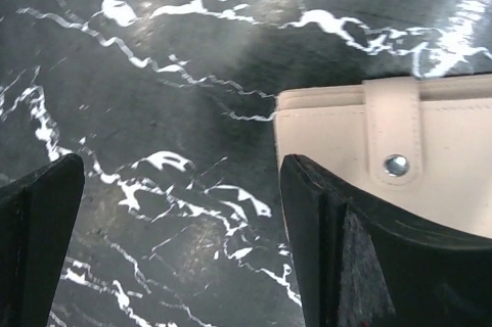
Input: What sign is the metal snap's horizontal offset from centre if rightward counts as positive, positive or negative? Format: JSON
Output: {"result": "positive"}
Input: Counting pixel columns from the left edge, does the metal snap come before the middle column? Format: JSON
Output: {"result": "no"}
